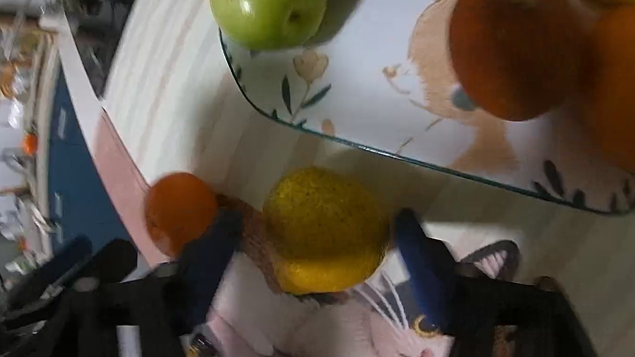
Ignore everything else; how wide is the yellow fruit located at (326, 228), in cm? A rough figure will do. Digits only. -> 5
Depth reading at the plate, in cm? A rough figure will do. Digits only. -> 13
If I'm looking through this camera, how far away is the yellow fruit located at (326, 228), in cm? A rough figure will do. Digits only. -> 10
